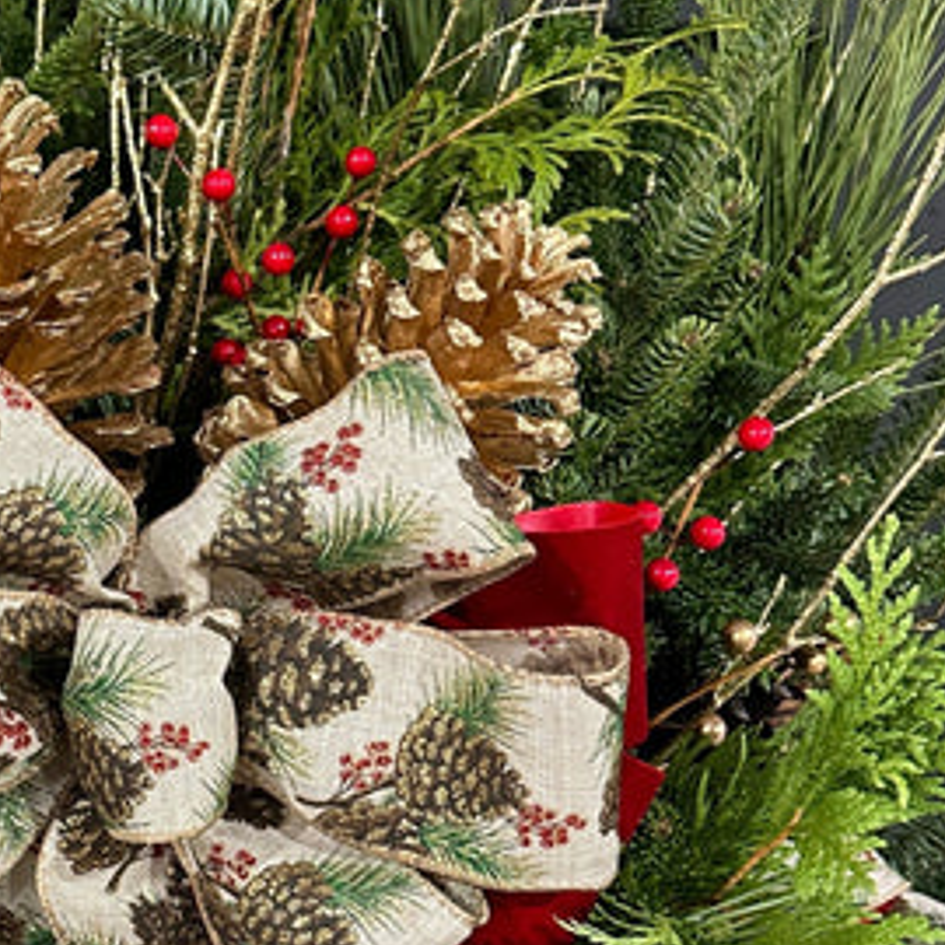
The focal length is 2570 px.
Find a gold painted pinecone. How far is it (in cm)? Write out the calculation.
Position in the image: (456, 323)
Opposite edges: (225, 386), (596, 302)
Size in the image = √((596 - 225)² + (386 - 302)²) = 380 px
Real size ≈ 10.3 cm
Depth = focal length × real size / size in the image = 2570 × 10.3 / 380 = 69.7 cm
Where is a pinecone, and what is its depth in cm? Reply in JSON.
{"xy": [26, 250], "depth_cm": 67.8}
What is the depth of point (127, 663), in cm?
65.9
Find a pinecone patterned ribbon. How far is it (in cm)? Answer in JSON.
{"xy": [1, 880], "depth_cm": 71.6}
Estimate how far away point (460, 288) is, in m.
0.686
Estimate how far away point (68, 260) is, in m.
0.681
